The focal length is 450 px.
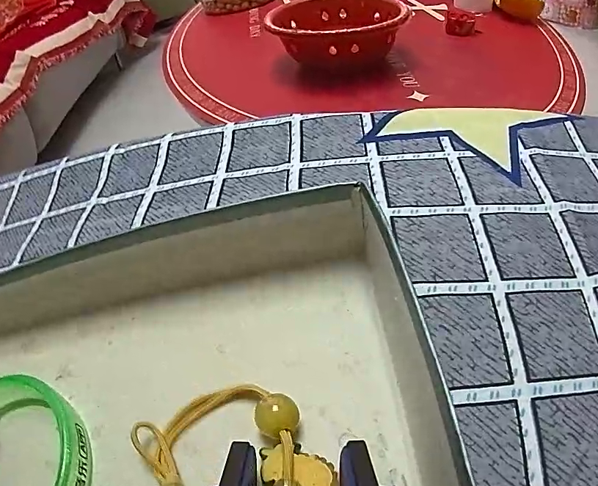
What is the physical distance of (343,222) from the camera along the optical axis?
16.1cm

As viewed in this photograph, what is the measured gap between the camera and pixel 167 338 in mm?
161

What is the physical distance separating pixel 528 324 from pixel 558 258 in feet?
0.128

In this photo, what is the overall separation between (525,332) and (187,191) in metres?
0.171

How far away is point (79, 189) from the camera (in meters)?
0.257

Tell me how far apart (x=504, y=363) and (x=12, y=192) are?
0.314 meters

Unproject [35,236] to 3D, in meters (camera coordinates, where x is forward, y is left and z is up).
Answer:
(0.234, 0.153, 0.011)

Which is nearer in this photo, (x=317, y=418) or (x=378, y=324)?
(x=317, y=418)

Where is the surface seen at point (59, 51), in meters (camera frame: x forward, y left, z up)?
(1.259, 0.768, 0.682)

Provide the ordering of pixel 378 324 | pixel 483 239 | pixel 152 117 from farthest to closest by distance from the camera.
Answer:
pixel 152 117
pixel 483 239
pixel 378 324

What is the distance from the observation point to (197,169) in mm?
243

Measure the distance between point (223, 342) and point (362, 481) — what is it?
7.8 centimetres

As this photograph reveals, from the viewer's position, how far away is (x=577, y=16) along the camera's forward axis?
1.732 meters

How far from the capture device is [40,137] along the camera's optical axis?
1.233m

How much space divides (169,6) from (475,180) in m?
2.272

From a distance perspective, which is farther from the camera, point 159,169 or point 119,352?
point 159,169

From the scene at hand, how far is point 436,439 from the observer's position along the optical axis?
10.3 cm

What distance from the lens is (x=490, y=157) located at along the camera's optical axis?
0.703 ft

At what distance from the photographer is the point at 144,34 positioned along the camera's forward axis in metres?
1.940

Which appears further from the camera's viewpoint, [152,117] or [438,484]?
[152,117]

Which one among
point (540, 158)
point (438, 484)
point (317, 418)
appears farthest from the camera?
point (540, 158)

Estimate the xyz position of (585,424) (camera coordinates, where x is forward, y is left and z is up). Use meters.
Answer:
(0.117, -0.095, -0.054)
